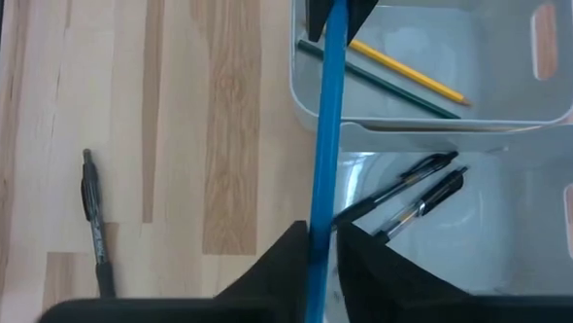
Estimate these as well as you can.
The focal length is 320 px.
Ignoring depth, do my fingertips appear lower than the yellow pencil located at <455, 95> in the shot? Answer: Yes
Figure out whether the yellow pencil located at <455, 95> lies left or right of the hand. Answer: Right
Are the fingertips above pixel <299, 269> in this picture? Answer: Yes
